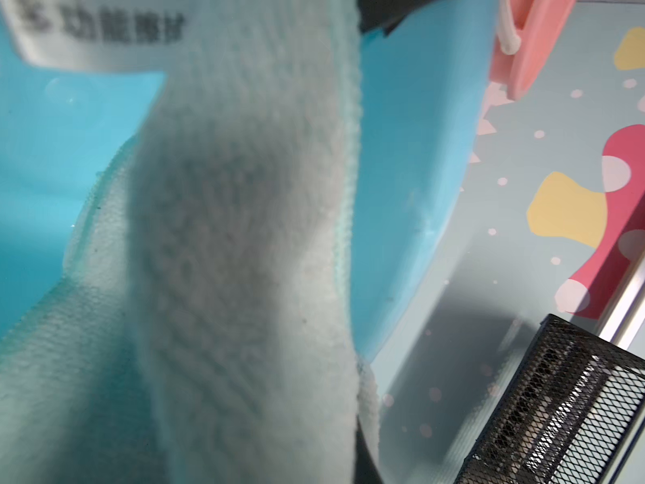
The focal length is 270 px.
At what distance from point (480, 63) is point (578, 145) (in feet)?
2.044

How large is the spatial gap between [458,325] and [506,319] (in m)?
0.078

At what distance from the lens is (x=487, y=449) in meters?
0.328

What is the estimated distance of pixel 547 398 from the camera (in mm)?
319

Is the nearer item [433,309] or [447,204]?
[447,204]

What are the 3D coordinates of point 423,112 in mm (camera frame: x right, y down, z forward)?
(28, -34, 77)

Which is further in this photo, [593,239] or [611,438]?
[593,239]

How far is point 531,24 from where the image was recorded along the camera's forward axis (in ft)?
0.925

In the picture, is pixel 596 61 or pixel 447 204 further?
pixel 596 61

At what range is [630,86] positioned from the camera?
0.490m

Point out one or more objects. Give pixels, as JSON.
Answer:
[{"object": "white printed label", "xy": [98, 33]}]

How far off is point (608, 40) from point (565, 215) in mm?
320

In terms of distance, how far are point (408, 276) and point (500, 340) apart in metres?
0.517

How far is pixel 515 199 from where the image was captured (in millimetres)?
535

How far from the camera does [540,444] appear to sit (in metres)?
0.320

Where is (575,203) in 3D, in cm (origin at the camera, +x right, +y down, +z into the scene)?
(44.4, -6.4, 49.2)

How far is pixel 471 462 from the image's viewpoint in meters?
0.334

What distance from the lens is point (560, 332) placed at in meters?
0.322
